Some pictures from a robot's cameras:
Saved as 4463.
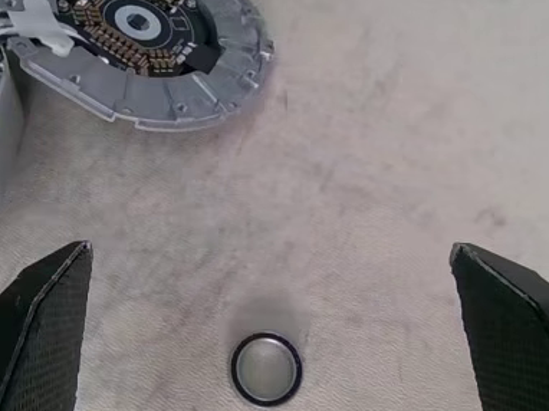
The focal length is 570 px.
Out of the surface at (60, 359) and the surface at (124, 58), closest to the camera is the surface at (60, 359).
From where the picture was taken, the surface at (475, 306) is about 10.0 centimeters away.
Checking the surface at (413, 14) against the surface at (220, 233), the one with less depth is the surface at (220, 233).
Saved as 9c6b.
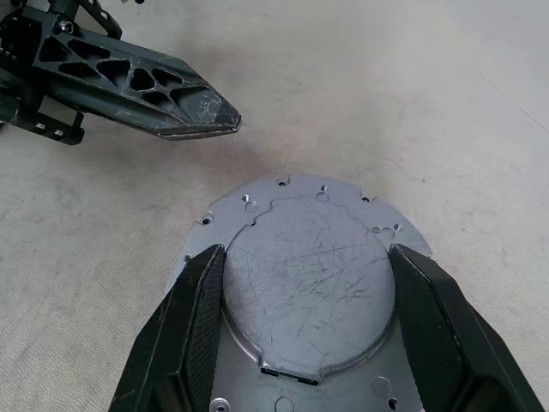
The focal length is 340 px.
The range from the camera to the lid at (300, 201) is 11.9 centimeters.
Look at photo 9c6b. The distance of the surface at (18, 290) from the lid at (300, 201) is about 13.1 centimeters.
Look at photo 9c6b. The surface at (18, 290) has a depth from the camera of 14.9 centimeters.
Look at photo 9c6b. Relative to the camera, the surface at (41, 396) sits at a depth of 12.4 centimeters.
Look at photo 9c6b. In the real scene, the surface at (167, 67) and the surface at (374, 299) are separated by 9.9 centimeters, point to point.
